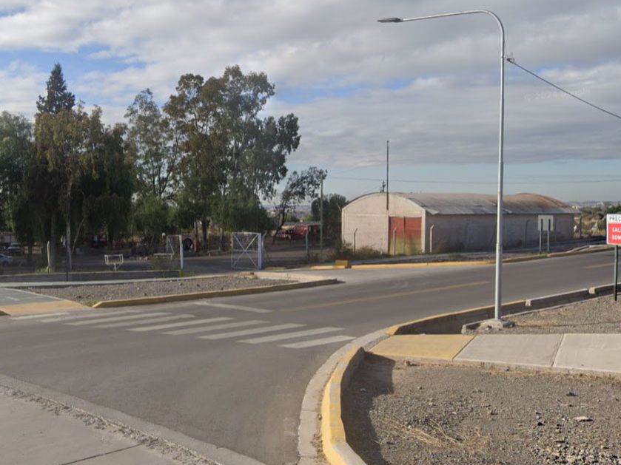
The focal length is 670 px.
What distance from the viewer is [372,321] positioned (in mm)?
14889

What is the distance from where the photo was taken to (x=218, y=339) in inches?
486

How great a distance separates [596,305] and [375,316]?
5366 mm

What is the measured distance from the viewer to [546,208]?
184 ft

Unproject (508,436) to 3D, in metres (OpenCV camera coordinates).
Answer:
(1.78, 1.84, 6.04)

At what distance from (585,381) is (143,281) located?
60.1 feet

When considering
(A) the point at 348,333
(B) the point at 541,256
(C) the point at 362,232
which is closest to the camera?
(A) the point at 348,333

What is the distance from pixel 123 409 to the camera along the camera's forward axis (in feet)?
24.2

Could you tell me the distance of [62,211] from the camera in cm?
3773

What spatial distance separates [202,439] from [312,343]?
586 cm

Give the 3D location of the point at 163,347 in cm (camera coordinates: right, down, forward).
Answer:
(-248, 195, 1138)

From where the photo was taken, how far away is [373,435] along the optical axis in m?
6.21

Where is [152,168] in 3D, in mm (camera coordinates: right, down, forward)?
(-14345, -5762, 61041)

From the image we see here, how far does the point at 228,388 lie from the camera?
8463 millimetres

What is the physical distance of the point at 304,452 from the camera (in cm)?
595

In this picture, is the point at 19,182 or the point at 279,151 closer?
the point at 19,182

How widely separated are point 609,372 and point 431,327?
5.61 metres

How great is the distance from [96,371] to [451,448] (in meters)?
5.58

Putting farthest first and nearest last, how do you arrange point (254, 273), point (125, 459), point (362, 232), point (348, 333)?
point (362, 232) > point (254, 273) > point (348, 333) > point (125, 459)

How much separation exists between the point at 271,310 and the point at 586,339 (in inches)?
317

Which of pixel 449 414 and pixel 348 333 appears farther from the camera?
pixel 348 333

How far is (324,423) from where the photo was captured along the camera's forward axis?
258 inches

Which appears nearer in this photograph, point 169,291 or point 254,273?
point 169,291
